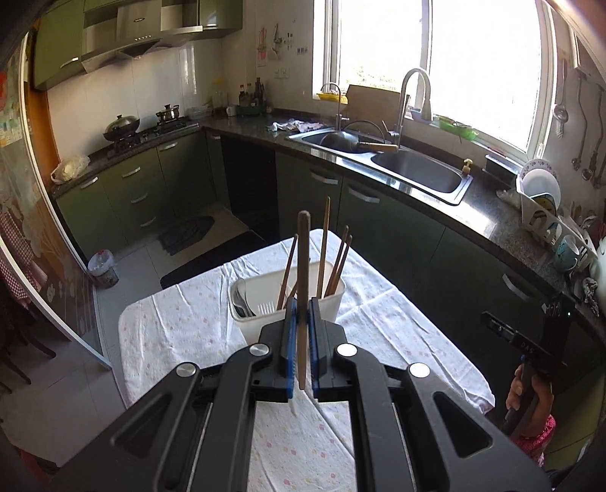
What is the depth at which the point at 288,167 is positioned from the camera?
3.353ft

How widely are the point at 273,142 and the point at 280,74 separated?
0.921 meters

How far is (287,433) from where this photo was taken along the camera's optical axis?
0.270m

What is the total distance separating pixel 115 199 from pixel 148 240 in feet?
1.580

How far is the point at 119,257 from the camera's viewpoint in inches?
58.46

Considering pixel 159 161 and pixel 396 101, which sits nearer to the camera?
pixel 396 101

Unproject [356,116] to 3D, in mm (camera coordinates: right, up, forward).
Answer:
(316, 747, 1145)

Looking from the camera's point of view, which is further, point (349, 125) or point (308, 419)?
point (349, 125)

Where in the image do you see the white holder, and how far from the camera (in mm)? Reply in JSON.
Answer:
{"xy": [333, 298], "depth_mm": 285}

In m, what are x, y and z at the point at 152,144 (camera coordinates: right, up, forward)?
(-1.049, 0.735, 1.288)

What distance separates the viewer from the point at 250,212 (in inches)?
61.53

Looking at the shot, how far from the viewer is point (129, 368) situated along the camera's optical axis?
0.316 m

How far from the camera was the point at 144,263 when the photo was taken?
1493mm

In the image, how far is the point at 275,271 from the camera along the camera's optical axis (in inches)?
12.10

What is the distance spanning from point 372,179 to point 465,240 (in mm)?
354

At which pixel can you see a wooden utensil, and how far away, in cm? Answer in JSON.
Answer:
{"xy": [303, 273], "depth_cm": 13.0}

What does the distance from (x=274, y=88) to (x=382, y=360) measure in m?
1.915

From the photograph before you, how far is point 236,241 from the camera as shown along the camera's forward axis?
1680 mm

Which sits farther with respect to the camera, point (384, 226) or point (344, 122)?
point (344, 122)

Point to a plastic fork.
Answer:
(266, 307)
